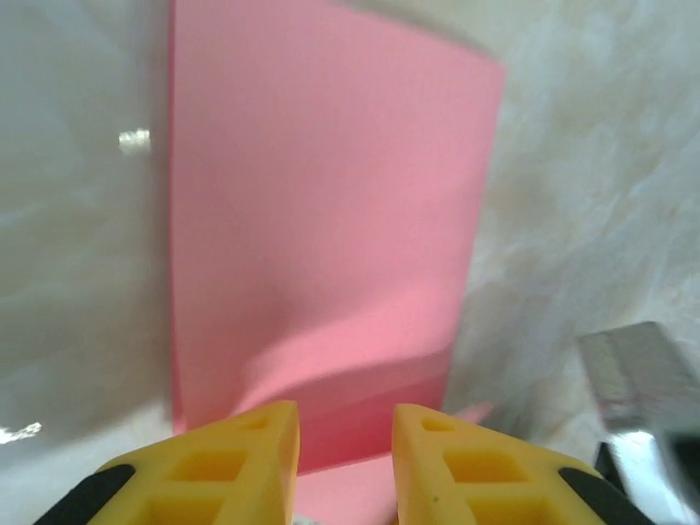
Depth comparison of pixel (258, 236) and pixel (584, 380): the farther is pixel (584, 380).
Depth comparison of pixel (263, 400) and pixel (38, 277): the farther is pixel (263, 400).
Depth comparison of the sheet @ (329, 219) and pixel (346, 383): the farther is pixel (346, 383).
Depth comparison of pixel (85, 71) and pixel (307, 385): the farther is pixel (307, 385).
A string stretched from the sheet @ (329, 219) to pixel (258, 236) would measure 1.9 centimeters.
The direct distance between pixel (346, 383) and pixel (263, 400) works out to 2.8 centimeters.
